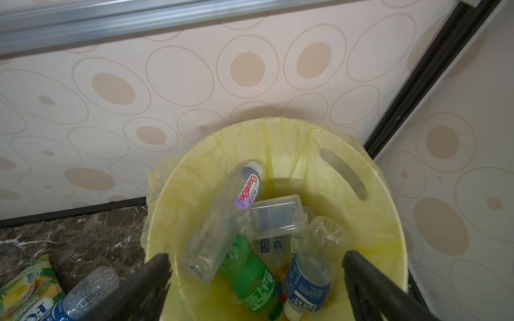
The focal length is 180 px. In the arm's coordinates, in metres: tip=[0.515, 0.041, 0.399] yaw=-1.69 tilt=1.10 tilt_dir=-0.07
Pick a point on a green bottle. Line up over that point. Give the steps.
Green bottle: pixel (250, 275)
Where the gripper would land: (268, 286)
Offset right in the image: about -0.025 m
Offset up in the image: about 0.013 m
Image right, in the arm's axes = (cos(yaw), sin(yaw)) = (cos(-1.69), sin(-1.69)) = (-0.119, -0.993)
Image up, in the arm's axes = (-sin(yaw), cos(yaw)) = (0.993, -0.119)
Move = offset right * image right + offset up * image up = -0.025 * (-0.119, -0.993) + 0.013 * (0.993, -0.119) = (0.016, 0.023) m
New position = tip + move = (0.515, 0.041) + (0.016, 0.023) = (0.531, 0.064) m
Distance to move = sqrt(0.016^2 + 0.023^2) = 0.028 m
Lined up already (within 0.02 m)? 0.028 >= 0.02, so no
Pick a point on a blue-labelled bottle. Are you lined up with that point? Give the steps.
Blue-labelled bottle: pixel (311, 272)
Where the gripper would land: (268, 286)
Offset right in the image: about 0.064 m
Offset up in the image: about 0.015 m
Image right, in the arm's axes = (cos(yaw), sin(yaw)) = (cos(-1.69), sin(-1.69)) = (-0.119, -0.993)
Image up, in the arm's axes = (-sin(yaw), cos(yaw)) = (0.993, -0.119)
Move = offset right * image right + offset up * image up = 0.064 * (-0.119, -0.993) + 0.015 * (0.993, -0.119) = (0.007, -0.065) m
New position = tip + move = (0.515, 0.041) + (0.007, -0.065) = (0.522, -0.024) m
Distance to move = sqrt(0.007^2 + (-0.065)^2) = 0.065 m
Lined up (within 0.02 m)? 0.065 >= 0.02, so no
